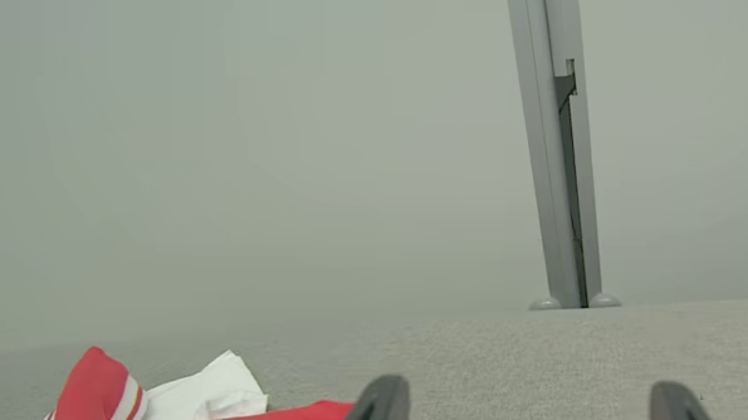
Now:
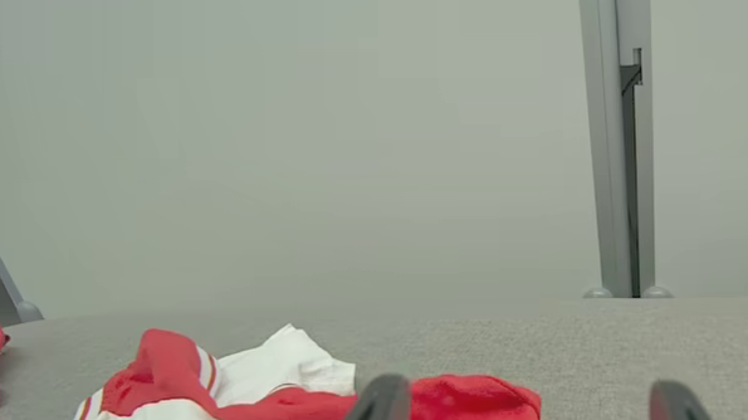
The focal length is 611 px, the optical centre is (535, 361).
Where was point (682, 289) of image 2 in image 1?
[630, 296]
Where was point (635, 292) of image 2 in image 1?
[583, 301]
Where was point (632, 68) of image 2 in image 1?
[567, 79]
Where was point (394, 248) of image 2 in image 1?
[337, 266]
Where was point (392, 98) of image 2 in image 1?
[327, 115]
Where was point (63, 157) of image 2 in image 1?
out of view
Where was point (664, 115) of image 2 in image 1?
[599, 124]
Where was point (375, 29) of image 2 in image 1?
[305, 46]
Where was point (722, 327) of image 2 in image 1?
[655, 336]
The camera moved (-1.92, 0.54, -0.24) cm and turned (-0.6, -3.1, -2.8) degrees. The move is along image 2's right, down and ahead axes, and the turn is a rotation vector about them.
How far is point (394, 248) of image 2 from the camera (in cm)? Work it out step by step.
In image 1: (337, 266)
Lens distortion: small
Corrected for the turn = (337, 266) rotated by (0.6, 3.1, 2.8) degrees = (378, 252)
Shift in x = 378 − 394 = -16 px
Pixels from centre = 378 − 535 = -157 px
Depth = (focal length × move right − pixels from centre × move ahead) ÷ shift = (611 × (-1.92) − (-157) × (-0.24)) ÷ (-16) = (-1173.12 − 37.68) ÷ (-16) = -1210.8 ÷ (-16) = 75.7 cm
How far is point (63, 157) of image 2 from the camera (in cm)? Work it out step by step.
In image 1: out of view, so can't triangulate
Estimated depth ≈ 81.4 cm
